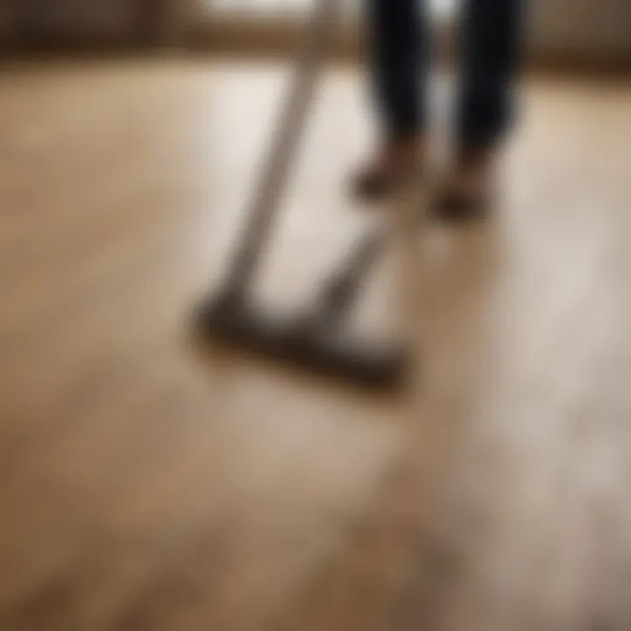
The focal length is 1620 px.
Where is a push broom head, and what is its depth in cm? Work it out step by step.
Pixel: (303, 343)
Endpoints: (198, 313), (405, 372)
Apparent span = sqrt((405 - 198)**2 + (372 - 313)**2) = 215 px
Real span ~ 32.9 cm
Depth = focal length * real span / apparent span = 1620 * 32.9 / 215 = 247.9 cm
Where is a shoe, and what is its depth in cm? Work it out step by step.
Pixel: (467, 186)
Endpoints: (450, 220), (486, 147)
Apparent span = sqrt((486 - 450)**2 + (220 - 147)**2) = 81 px
Real span ~ 15.0 cm
Depth = focal length * real span / apparent span = 1620 * 15.0 / 81 = 300.0 cm
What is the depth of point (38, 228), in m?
2.928
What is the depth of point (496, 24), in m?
2.910
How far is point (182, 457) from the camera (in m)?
2.247
